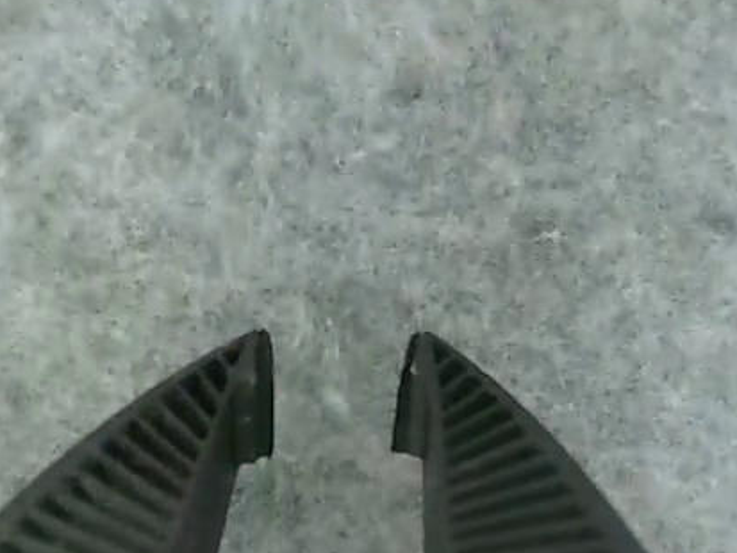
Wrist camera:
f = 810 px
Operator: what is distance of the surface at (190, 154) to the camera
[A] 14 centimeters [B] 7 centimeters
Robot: [A] 14 centimeters
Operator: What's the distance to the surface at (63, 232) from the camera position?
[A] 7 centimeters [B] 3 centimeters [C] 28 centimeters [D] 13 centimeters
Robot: [D] 13 centimeters
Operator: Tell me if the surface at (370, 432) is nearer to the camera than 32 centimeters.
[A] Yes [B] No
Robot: [A] Yes
